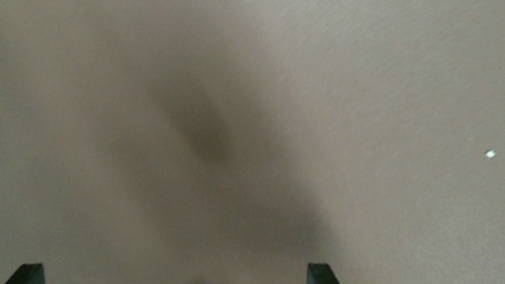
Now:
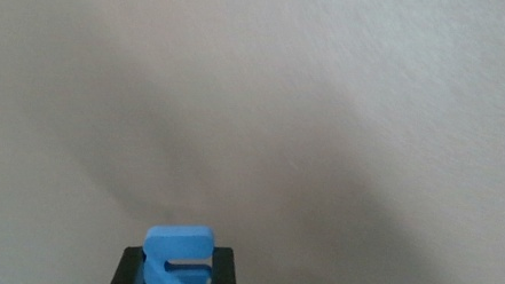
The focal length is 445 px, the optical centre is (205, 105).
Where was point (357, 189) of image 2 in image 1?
[338, 101]
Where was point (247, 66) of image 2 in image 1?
out of view
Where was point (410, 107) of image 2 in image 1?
[404, 23]
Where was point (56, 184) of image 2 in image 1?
[0, 69]
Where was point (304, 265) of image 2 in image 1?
[272, 171]
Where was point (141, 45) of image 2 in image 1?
out of view
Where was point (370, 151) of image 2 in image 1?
[357, 64]
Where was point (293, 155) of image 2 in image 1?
[280, 60]
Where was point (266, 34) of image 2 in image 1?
out of view
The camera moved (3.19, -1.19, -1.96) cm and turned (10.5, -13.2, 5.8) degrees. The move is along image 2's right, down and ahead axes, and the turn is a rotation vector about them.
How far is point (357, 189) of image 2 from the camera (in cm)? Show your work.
Match in image 1: (338, 101)
Lens distortion: small
With the camera's turn undone = (338, 101) rotated by (-10.5, 13.2, -5.8) degrees = (466, 167)
Shift in x = 466 - 357 = 109 px
Pixels from centre = 466 - 205 = 261 px
Depth = (focal length × move right - pixels from centre × move ahead) / shift = (445 × 3.19 - 261 × (-1.96)) / 109 = (1419.55 - (-511.56)) / 109 = 1931.11 / 109 = 17.7 cm
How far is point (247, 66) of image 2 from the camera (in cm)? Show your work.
Match in image 1: out of view, so can't triangulate
Depth ≈ 18.6 cm
